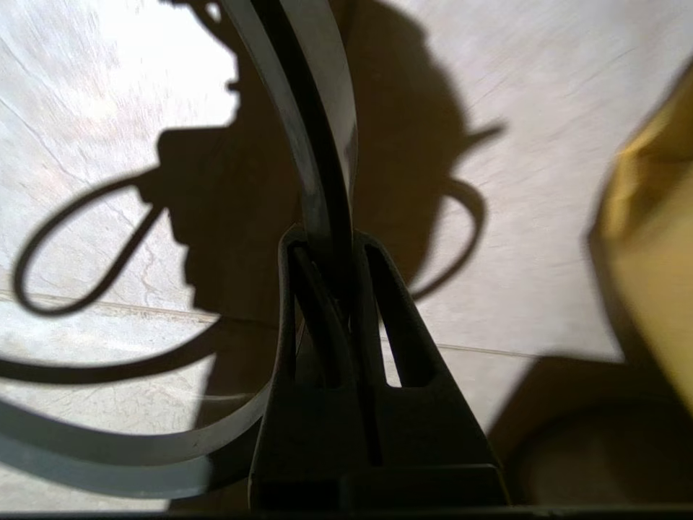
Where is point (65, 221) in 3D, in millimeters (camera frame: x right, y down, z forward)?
(-128, -18, 200)

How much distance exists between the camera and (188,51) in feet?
0.587

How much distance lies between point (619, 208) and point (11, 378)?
0.325 metres

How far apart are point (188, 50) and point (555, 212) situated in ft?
0.656

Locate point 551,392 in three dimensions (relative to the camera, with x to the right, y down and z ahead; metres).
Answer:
(0.142, 0.092, 0.337)

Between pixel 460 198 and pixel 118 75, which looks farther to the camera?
pixel 460 198

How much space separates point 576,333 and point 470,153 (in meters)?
0.154

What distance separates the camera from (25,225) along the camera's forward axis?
19.6 centimetres

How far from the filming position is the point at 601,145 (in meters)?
0.245

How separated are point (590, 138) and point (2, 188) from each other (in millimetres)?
275

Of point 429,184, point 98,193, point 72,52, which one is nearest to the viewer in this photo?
point 72,52

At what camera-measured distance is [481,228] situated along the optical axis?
0.832 feet

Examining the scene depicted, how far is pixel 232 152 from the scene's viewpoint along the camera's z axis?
0.667ft

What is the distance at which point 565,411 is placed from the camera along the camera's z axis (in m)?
0.351

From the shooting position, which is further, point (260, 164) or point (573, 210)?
point (573, 210)

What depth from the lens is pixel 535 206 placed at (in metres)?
0.254

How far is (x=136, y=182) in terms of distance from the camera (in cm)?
20.0

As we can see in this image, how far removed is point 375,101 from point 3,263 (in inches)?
7.31

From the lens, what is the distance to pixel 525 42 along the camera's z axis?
0.209 meters

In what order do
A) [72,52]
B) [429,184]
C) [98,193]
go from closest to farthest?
[72,52] → [98,193] → [429,184]

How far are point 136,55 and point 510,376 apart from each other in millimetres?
285

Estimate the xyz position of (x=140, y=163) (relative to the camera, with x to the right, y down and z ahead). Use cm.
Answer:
(-9.0, -4.2, 19.6)

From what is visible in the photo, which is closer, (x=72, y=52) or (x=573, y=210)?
(x=72, y=52)
